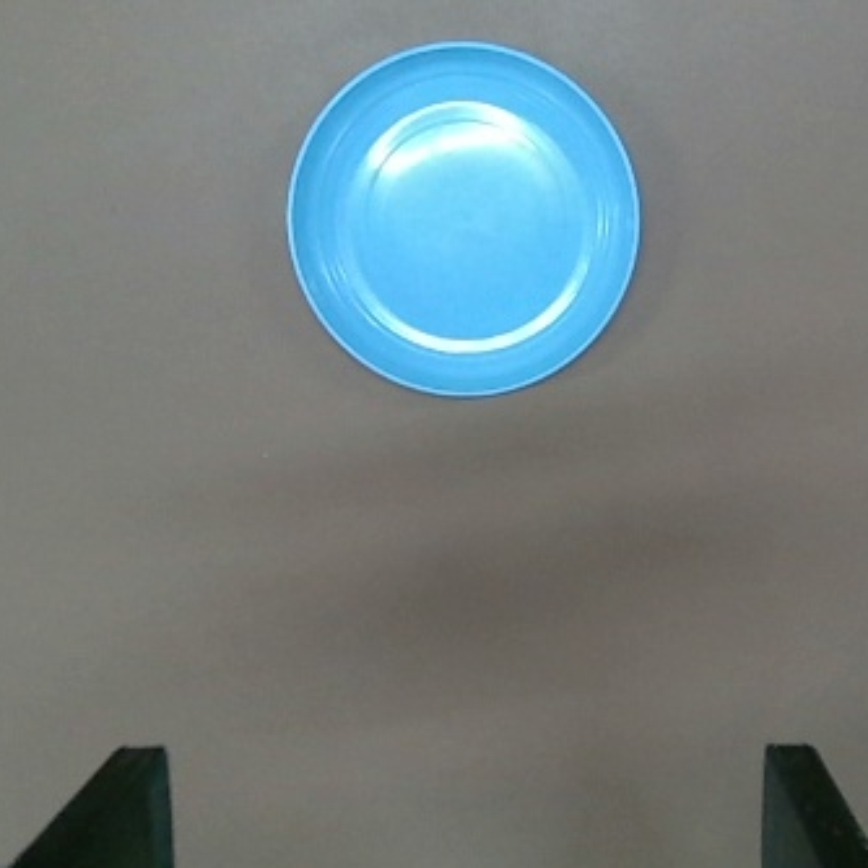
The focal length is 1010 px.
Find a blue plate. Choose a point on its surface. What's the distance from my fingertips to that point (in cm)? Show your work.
Where the fingertips would meet: pixel (469, 766), depth ≈ 16.4 cm
Blue plate: pixel (463, 204), depth ≈ 58.4 cm
Ahead = object depth - fingertip depth = 58.4 - 16.4 = 42.0 cm
Right of the fingertips ≈ -3.0 cm
Down from the fingertips ≈ -16.7 cm
Total distance = √(ahead² + right² + down²) = √(42.0² + (-3.0)² + (-16.7)²) = 45.3 cm
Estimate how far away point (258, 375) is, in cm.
60.2
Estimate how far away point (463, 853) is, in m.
0.668
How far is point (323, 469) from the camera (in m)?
0.615
